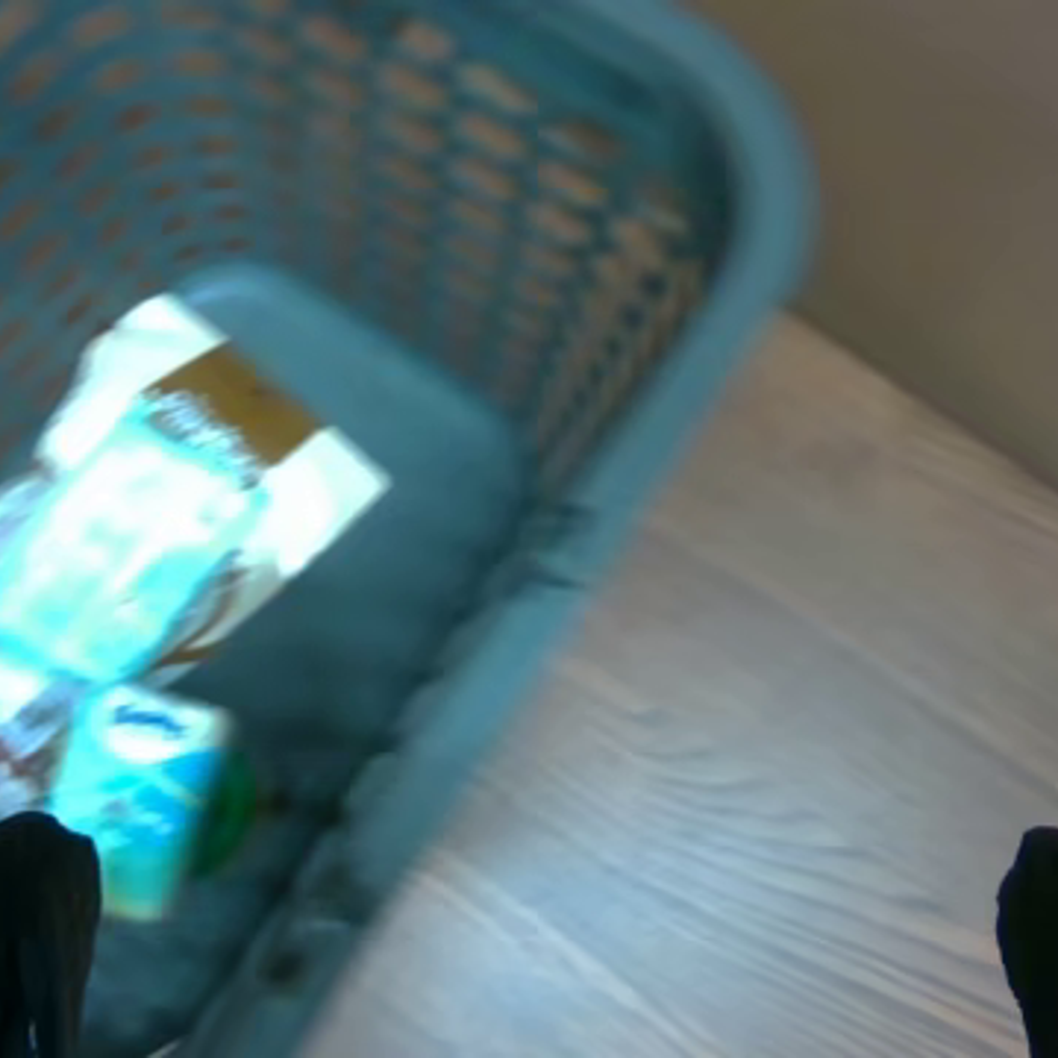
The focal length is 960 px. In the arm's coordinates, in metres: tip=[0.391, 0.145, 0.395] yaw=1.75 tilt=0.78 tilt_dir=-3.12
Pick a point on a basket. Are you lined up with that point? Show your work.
Basket: pixel (462, 195)
Spot straight below the gripper: (443, 850)
Offset right in the image ≈ 0.004 m
Offset up in the image ≈ 0.246 m
Image right, in the arm's axes = (cos(yaw), sin(yaw)) = (cos(1.75), sin(1.75)) = (-0.178, 0.984)
Image up, in the arm's axes = (-sin(yaw), cos(yaw)) = (-0.984, -0.178)
Move = offset right · image right + offset up · image up = 0.004 · (-0.178, 0.984) + 0.246 · (-0.984, -0.178) = (-0.243, -0.040) m
New position = tip + move = (0.391, 0.145) + (-0.243, -0.040) = (0.148, 0.105) m
Length of the move = √((-0.243)² + (-0.040)²) = 0.246 m
Lined up (within 0.02 m)? 0.246 ≥ 0.02, so no
